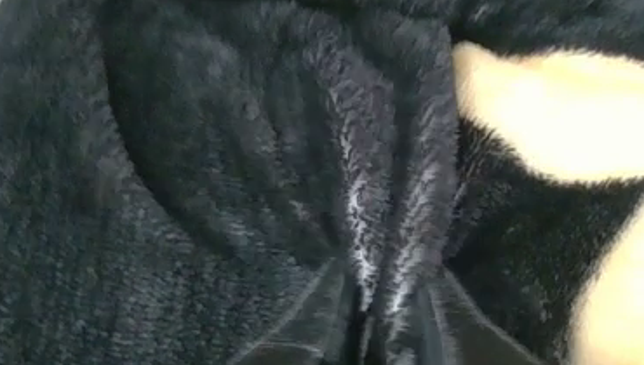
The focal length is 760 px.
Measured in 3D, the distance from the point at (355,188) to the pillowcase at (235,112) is 36 mm.
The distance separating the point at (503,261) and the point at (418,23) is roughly 54 mm.
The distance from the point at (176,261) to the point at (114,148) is 28 mm.
